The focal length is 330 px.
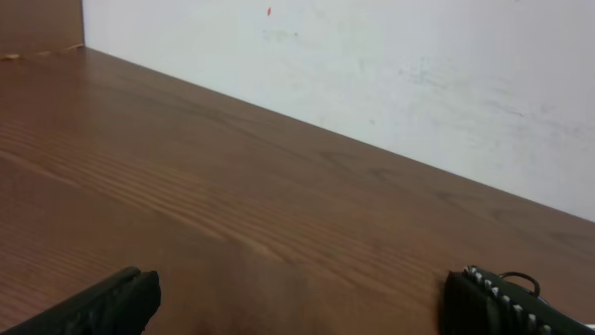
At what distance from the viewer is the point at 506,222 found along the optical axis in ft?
1.657

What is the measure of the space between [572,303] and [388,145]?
1.162 ft

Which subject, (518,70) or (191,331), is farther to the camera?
(518,70)

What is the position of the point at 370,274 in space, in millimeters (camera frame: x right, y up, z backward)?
(77, -111, -337)

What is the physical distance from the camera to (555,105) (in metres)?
0.527

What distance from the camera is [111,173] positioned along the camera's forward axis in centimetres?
36.3

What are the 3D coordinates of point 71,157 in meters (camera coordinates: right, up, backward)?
(-0.252, 0.011, -0.368)

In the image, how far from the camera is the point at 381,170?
542 millimetres

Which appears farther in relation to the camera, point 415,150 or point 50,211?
point 415,150

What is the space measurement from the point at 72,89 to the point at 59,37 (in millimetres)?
190

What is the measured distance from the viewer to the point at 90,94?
0.503 metres

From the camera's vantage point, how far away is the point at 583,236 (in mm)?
535

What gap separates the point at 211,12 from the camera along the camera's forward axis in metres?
0.592

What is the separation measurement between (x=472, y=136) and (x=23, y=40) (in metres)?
0.782

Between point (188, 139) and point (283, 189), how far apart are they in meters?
0.157

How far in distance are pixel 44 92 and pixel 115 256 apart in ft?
1.111

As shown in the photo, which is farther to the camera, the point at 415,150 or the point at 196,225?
the point at 415,150

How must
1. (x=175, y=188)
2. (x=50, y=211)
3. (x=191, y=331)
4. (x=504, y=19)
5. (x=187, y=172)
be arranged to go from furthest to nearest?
(x=504, y=19) > (x=187, y=172) > (x=175, y=188) > (x=50, y=211) > (x=191, y=331)

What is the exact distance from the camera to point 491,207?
1.755 feet

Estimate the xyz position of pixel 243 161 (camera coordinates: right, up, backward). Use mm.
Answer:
(-75, 8, -455)

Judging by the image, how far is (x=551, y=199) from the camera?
1.949 feet

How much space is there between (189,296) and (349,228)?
0.200 metres

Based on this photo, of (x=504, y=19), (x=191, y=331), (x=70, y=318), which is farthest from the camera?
(x=504, y=19)
